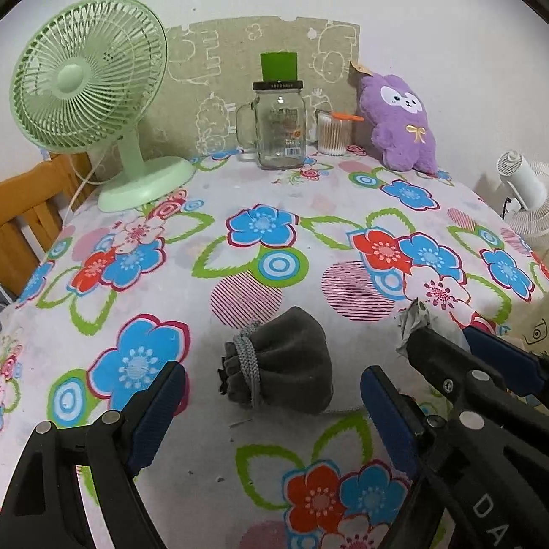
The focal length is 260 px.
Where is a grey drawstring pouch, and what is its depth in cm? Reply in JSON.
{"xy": [286, 362], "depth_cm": 12.1}
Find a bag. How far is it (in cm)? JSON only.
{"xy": [420, 320], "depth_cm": 10.4}
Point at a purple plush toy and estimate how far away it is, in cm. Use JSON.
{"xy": [400, 123], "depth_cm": 33.1}
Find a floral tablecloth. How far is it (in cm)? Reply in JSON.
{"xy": [268, 253], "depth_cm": 23.3}
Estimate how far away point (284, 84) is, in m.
0.270
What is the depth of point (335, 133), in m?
0.384
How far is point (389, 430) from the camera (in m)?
0.076
